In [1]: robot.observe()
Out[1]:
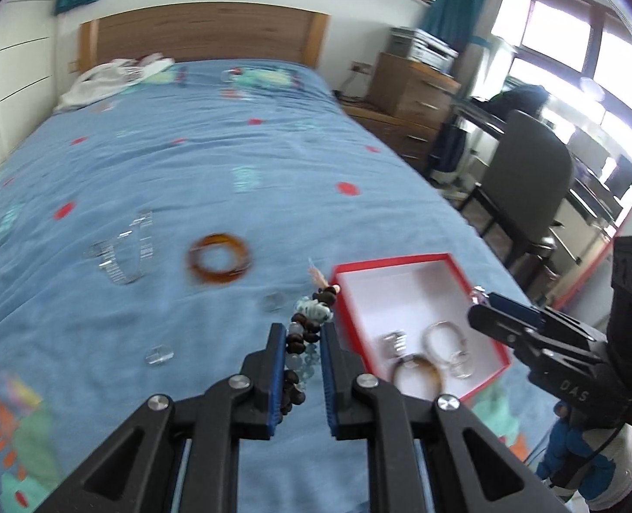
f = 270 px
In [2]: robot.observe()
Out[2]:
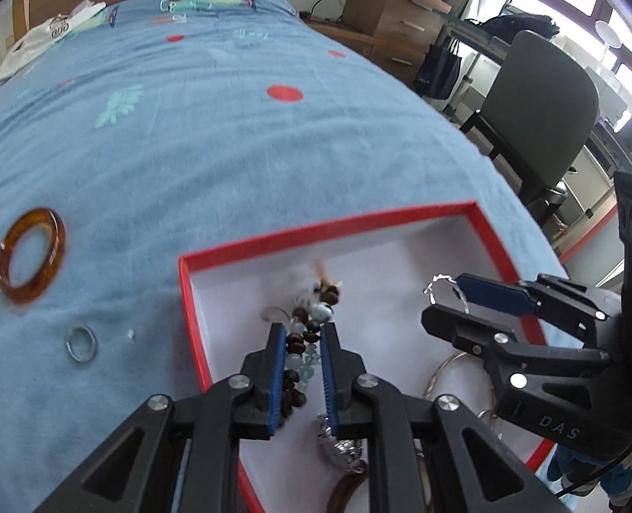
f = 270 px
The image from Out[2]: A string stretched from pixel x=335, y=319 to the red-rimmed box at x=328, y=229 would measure 5 cm.
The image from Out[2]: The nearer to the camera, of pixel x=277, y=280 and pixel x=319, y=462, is pixel x=319, y=462.
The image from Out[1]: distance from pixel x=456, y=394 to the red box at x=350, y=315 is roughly 18 cm
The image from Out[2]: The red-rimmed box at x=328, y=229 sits 14 cm from the camera.
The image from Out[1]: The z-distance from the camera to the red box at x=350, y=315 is 29 cm.
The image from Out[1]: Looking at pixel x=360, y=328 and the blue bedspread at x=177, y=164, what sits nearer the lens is pixel x=360, y=328.
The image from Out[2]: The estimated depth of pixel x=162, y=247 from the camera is 14 cm.
